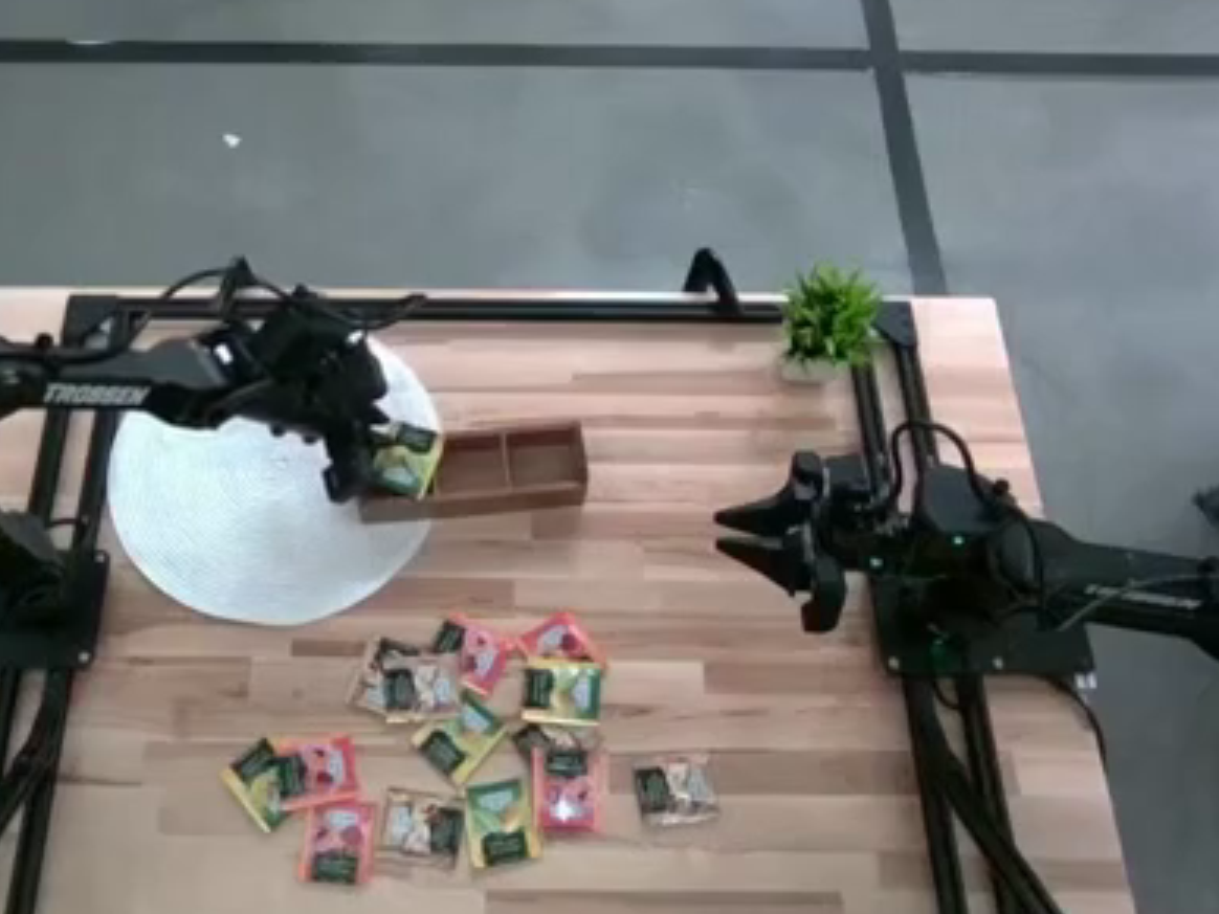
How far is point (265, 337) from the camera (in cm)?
88.0
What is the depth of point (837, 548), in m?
0.871
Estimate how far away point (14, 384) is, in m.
0.706
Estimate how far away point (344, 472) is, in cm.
95.9
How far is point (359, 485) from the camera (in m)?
0.958
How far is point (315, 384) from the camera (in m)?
0.961
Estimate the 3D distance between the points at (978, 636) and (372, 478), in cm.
59.0
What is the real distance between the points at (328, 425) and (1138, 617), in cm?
75.7
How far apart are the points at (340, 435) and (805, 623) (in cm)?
46.6
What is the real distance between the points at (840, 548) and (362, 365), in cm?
46.2
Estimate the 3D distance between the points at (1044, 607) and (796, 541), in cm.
25.7
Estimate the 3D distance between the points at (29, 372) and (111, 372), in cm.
7.0
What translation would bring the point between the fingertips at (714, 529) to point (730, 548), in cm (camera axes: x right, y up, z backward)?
0.9, -1.6, 2.0
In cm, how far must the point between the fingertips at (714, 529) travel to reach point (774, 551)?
5.8
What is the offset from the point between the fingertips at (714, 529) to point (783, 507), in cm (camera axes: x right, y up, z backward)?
6.4, 2.0, -0.3
